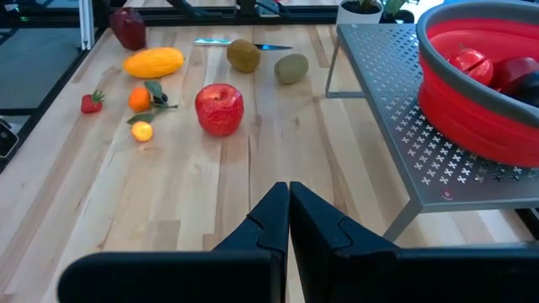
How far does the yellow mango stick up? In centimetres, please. Roughly 4.4cm
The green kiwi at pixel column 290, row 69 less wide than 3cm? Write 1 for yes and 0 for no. 0
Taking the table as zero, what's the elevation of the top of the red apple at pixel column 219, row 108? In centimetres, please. Roughly 7.0cm
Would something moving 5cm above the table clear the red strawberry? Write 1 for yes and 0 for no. 1
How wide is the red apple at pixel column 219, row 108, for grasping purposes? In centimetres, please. Roughly 6.9cm
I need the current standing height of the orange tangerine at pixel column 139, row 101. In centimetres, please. Roughly 3.6cm
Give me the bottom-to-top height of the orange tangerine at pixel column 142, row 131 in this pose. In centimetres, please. Roughly 2.7cm
